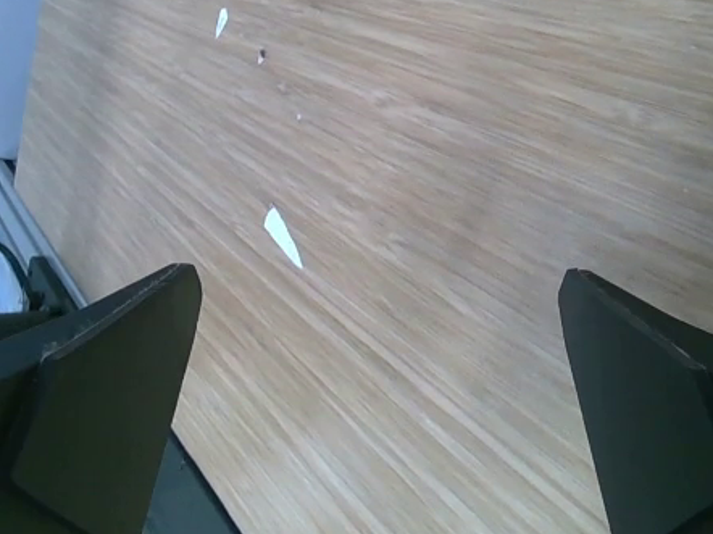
Input: Give the along-axis distance from the fingertip plane to the white scrap at <275, 223>. (Unit: millimetres)
Output: 98 mm
Input: Is the white scrap at <275, 223> found on the right side of the jaws from the camera's view? (Y/N)
Output: N
